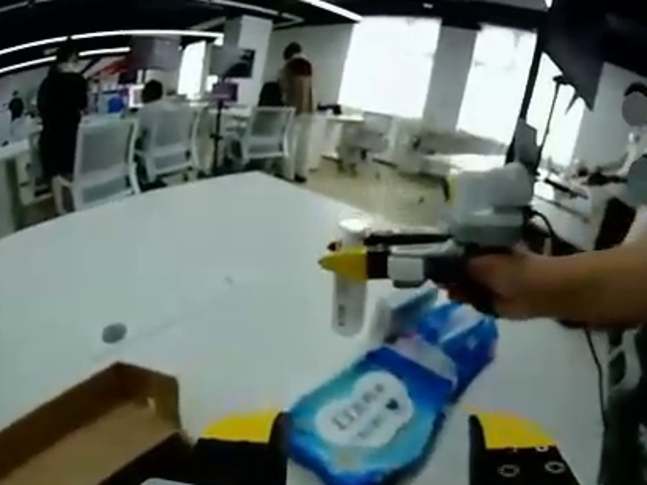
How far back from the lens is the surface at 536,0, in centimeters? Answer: About 247.8 cm.
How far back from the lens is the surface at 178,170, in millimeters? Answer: About 2564 mm.
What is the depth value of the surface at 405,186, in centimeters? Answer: About 426.0 cm.
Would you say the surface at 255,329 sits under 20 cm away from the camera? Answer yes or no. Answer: No.
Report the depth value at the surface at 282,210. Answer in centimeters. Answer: About 86.8 cm.
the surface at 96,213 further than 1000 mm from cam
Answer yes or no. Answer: No.
